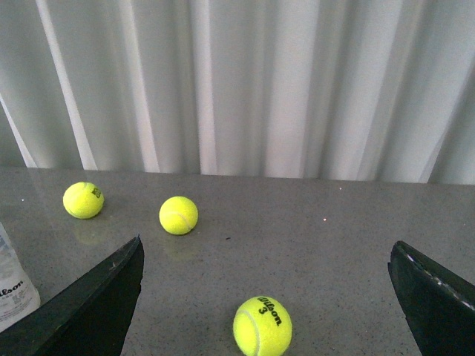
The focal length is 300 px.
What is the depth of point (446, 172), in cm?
72.1
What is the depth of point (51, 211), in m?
0.577
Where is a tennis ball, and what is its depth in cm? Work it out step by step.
Location: (263, 324)
Edges: (233, 325), (291, 325)
Apparent span = 291 - 233 = 58 px
Actual span ≈ 6.5 cm
Depth = focal length × actual span / apparent span = 300 × 6.5 / 58 = 33.6 cm
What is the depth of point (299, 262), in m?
0.475
